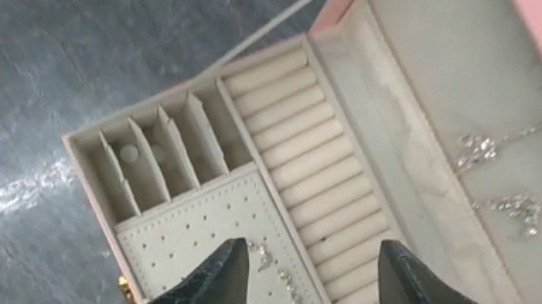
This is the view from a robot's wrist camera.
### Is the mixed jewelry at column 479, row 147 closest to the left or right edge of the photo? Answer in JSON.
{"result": "right"}

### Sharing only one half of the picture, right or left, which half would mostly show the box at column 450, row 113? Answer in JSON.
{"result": "right"}

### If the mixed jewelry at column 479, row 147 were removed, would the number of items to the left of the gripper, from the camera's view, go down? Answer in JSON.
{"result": "no"}

